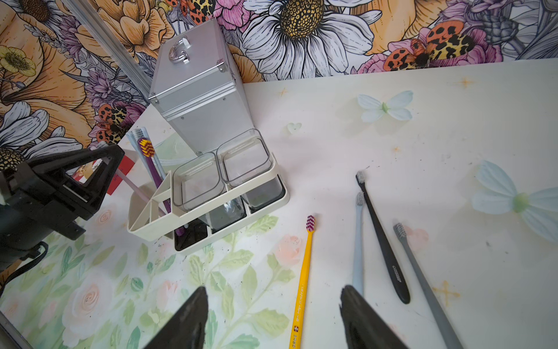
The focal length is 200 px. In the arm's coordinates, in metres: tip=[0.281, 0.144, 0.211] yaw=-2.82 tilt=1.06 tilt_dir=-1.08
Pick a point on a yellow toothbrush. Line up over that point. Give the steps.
Yellow toothbrush: pixel (302, 278)
Where the gripper would land: (319, 309)
Offset right in the picture ≈ -0.019 m
Offset up in the picture ≈ 0.036 m
Picture right, in the arm's axes = (cos(yaw), sin(yaw)) = (cos(-2.82), sin(-2.82)) = (-0.949, -0.316)
Picture up, in the arm's axes = (-sin(yaw), cos(yaw)) = (0.316, -0.949)
Move = offset right · picture right + offset up · picture up = -0.019 · (-0.949, -0.316) + 0.036 · (0.316, -0.949) = (0.029, -0.028) m
Target = tip + move = (0.281, 0.144) + (0.029, -0.028) = (0.310, 0.116) m
Length of the move = √(0.029² + (-0.028)²) = 0.040 m
Lined up to begin with (within 0.02 m)? 0.040 ≥ 0.02, so no
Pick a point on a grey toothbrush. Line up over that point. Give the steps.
Grey toothbrush: pixel (421, 276)
Where the gripper would land: (319, 309)
Offset right in the picture ≈ 0.132 m
Offset up in the picture ≈ 0.034 m
Picture right, in the arm's axes = (cos(yaw), sin(yaw)) = (cos(-2.82), sin(-2.82)) = (-0.949, -0.316)
Picture up, in the arm's axes = (-sin(yaw), cos(yaw)) = (0.316, -0.949)
Move = offset right · picture right + offset up · picture up = 0.132 · (-0.949, -0.316) + 0.034 · (0.316, -0.949) = (-0.115, -0.074) m
Target = tip + move = (0.281, 0.144) + (-0.115, -0.074) = (0.166, 0.070) m
Length of the move = √((-0.115)² + (-0.074)²) = 0.137 m
Lined up to begin with (within 0.02 m)? 0.137 ≥ 0.02, so no
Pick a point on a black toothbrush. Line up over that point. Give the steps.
Black toothbrush: pixel (381, 239)
Where the gripper would land: (319, 309)
Offset right in the picture ≈ 0.097 m
Offset up in the picture ≈ 0.080 m
Picture right, in the arm's axes = (cos(yaw), sin(yaw)) = (cos(-2.82), sin(-2.82)) = (-0.949, -0.316)
Picture up, in the arm's axes = (-sin(yaw), cos(yaw)) = (0.316, -0.949)
Move = offset right · picture right + offset up · picture up = 0.097 · (-0.949, -0.316) + 0.080 · (0.316, -0.949) = (-0.067, -0.107) m
Target = tip + move = (0.281, 0.144) + (-0.067, -0.107) = (0.214, 0.037) m
Length of the move = √((-0.067)² + (-0.107)²) = 0.126 m
Lined up to begin with (within 0.02 m)? 0.126 ≥ 0.02, so no
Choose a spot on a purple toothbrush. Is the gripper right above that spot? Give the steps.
Purple toothbrush: pixel (156, 175)
Where the gripper would land: (319, 309)
Offset right in the picture ≈ -0.214 m
Offset up in the picture ≈ 0.160 m
Picture right, in the arm's axes = (cos(yaw), sin(yaw)) = (cos(-2.82), sin(-2.82)) = (-0.949, -0.316)
Picture up, in the arm's axes = (-sin(yaw), cos(yaw)) = (0.316, -0.949)
Move = offset right · picture right + offset up · picture up = -0.214 · (-0.949, -0.316) + 0.160 · (0.316, -0.949) = (0.254, -0.084) m
Target = tip + move = (0.281, 0.144) + (0.254, -0.084) = (0.535, 0.060) m
Length of the move = √(0.254² + (-0.084)²) = 0.268 m
Lined up (within 0.02 m)? 0.268 ≥ 0.02, so no
